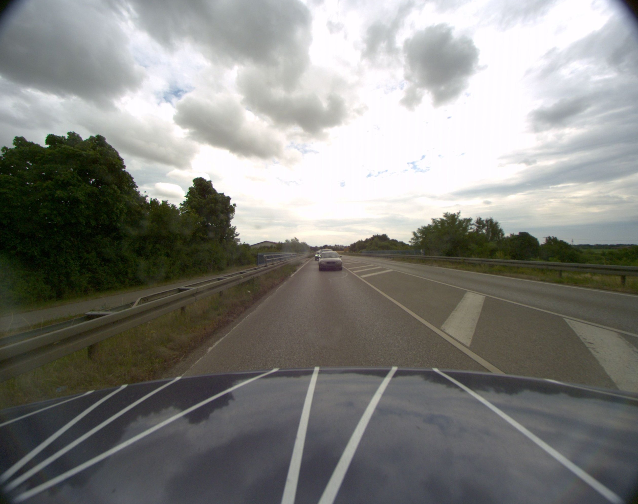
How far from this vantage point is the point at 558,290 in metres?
8.25

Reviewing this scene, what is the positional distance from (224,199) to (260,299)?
13.1 metres

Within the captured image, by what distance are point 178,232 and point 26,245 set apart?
233 inches

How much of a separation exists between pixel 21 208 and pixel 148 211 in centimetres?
610

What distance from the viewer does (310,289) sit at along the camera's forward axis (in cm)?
968

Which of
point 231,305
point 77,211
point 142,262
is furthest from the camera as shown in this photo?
point 142,262

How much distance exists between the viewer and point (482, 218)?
2406 cm

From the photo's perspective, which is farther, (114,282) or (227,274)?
(227,274)

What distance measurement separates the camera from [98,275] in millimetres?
10265

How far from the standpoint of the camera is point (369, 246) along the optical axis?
7374cm

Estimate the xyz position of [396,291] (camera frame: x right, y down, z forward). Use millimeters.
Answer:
(2912, 1506, 8723)

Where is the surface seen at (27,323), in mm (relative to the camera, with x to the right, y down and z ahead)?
(-8364, 2058, 6540)

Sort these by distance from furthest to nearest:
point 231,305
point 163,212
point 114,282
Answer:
point 163,212 > point 114,282 > point 231,305

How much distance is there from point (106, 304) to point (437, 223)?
2588 cm

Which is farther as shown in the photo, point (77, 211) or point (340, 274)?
point (340, 274)

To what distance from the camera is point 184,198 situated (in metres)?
17.4

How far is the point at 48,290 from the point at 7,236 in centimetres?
234

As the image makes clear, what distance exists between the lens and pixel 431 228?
84.1ft

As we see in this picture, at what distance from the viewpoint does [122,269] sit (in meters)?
11.1

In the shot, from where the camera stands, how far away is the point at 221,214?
58.9 ft

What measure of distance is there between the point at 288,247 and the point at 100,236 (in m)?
49.1

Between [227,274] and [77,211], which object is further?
[227,274]

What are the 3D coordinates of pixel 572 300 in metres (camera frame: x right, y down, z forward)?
(7.31, 1.40, 6.69)
